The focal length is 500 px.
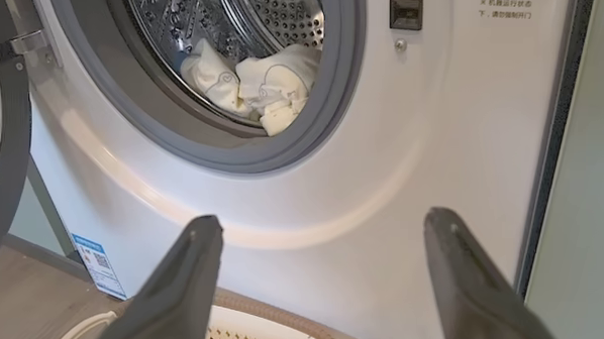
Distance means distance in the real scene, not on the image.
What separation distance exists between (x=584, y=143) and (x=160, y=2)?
0.437 m

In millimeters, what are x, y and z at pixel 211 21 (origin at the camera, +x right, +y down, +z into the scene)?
(-102, -164, 554)

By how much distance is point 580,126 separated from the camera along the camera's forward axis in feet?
0.943

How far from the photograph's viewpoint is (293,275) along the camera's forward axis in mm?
507

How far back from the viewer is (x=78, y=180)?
62.1cm

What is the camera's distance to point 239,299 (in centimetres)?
57.6

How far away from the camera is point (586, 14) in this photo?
0.838ft

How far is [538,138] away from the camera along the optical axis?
0.997ft

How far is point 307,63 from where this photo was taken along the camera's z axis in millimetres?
491

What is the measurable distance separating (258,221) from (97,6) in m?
0.268

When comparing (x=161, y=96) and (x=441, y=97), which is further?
(x=161, y=96)

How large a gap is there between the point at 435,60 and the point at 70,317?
0.729 meters

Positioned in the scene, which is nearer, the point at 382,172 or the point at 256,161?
the point at 382,172

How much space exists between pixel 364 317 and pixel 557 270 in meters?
0.198

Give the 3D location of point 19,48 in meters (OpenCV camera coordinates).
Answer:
(-0.283, -0.121, 0.504)

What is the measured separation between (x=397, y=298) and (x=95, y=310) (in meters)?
0.554

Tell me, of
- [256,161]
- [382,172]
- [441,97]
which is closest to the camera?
[441,97]

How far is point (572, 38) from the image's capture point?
26.5 centimetres

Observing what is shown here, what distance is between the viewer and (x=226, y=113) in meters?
0.551

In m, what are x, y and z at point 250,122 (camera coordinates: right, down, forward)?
(-0.055, -0.049, 0.530)

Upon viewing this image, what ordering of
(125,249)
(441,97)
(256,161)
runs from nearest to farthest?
(441,97), (256,161), (125,249)

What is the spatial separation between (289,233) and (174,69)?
23.5cm

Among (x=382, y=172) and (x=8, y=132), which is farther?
(x=8, y=132)
